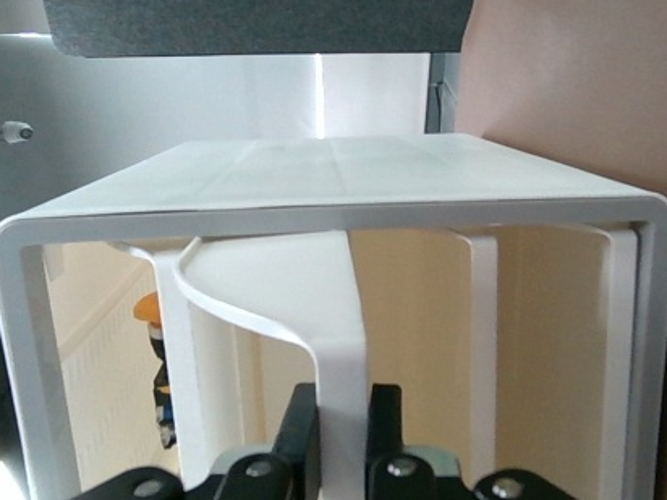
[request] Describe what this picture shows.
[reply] A black gripper reaches toward a white, open-fronted holder with several curved-edged dividers, and a small orange and dark object is visible on the left.
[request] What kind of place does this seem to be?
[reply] It looks like an indoor space with plain, pale walls.
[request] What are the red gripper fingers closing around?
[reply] The gripper fingers are black, not red, and they are around a white panel with a curved edge.
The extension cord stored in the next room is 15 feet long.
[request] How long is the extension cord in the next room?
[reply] The extension cord is 15 feet long.
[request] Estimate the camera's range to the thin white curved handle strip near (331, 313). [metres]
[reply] about 0.175 metres
